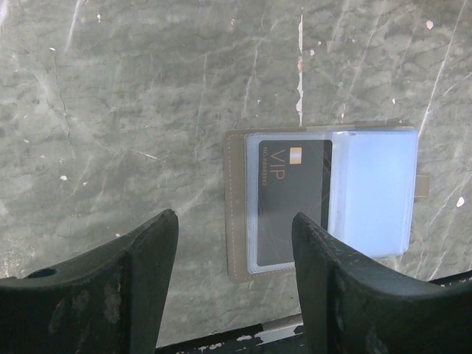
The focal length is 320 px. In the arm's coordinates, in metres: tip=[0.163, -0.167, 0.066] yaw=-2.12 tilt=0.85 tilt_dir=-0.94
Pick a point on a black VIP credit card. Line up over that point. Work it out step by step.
Black VIP credit card: at (294, 160)
Going straight down, the gripper lands at: (200, 195)
Gap right in the image ≈ 0.061 m
Gap up in the image ≈ 0.022 m
Image right, in the arm's axes = (cos(yaw), sin(yaw)) = (cos(-2.12), sin(-2.12)) = (-0.522, -0.853)
Image up, in the arm's axes = (-sin(yaw), cos(yaw)) = (0.853, -0.522)
Move = gap right × image right + gap up × image up = 0.061 × (-0.522, -0.853) + 0.022 × (0.853, -0.522) = (-0.013, -0.064) m
Goal = tip + move = (0.163, -0.167) + (-0.013, -0.064) = (0.150, -0.231) m
Distance to move = √((-0.013)² + (-0.064)²) = 0.065 m
Lined up to begin with (within 0.02 m)? 0.065 ≥ 0.02, so no
